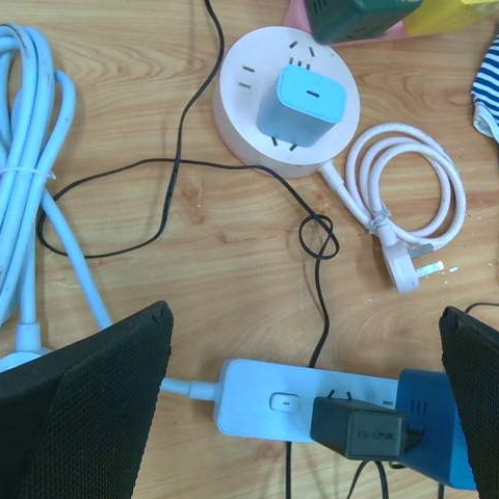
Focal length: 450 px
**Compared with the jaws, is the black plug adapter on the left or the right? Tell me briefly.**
Right.

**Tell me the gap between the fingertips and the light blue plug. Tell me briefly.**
That's about 0.151 meters.

